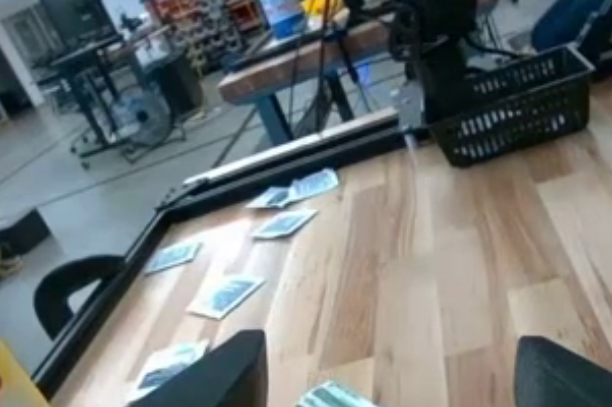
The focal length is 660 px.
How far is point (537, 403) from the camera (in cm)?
9.8
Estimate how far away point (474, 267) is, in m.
0.476
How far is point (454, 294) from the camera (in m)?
0.453
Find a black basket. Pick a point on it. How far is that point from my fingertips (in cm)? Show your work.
Where the fingertips would meet: pixel (406, 370), depth ≈ 11.0 cm
Black basket: pixel (531, 94), depth ≈ 62.0 cm
Forward = object depth − fingertip depth = 62.0 − 11.0 = 51.0 cm
Right of the fingertips ≈ 16.6 cm
Down from the fingertips ≈ -17.1 cm
Distance = √(forward² + right² + down²) = √(51.0² + 16.6² + (-17.1)²) = 56.3 cm
